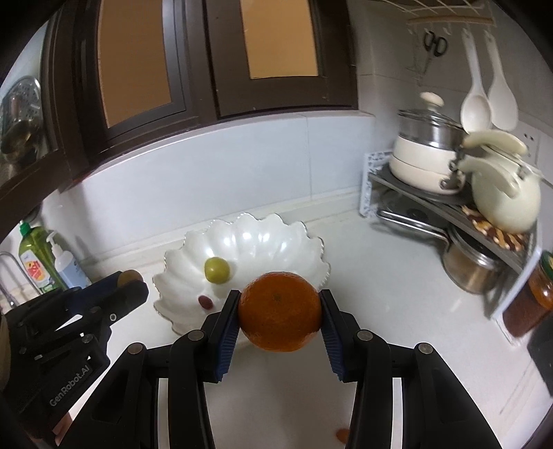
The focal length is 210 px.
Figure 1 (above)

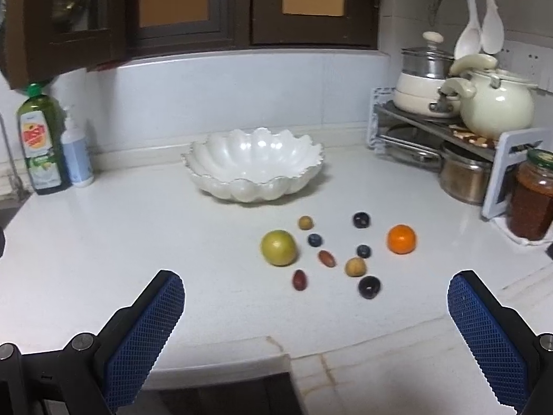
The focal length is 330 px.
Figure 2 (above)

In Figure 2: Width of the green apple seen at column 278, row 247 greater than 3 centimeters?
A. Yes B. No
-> A
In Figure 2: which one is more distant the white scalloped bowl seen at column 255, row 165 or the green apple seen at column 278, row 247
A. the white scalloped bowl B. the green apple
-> A
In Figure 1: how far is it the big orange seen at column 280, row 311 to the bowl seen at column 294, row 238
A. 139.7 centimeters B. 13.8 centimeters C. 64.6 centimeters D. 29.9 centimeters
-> D
